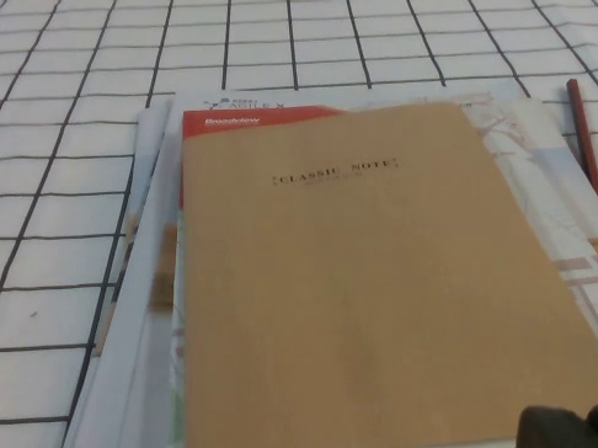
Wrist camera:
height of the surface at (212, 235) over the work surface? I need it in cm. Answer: Its height is 3.3 cm.
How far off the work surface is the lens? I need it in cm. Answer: It's 21.7 cm up.
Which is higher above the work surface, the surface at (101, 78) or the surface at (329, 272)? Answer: It's the surface at (329, 272).
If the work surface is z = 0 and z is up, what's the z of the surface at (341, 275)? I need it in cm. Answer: Its height is 3.5 cm.
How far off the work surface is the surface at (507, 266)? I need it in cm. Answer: Its height is 3.7 cm.
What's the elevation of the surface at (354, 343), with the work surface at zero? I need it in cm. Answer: Its height is 3.5 cm.
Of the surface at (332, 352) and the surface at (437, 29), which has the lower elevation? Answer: It's the surface at (437, 29).
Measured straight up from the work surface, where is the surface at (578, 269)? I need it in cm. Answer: Its height is 2.5 cm.
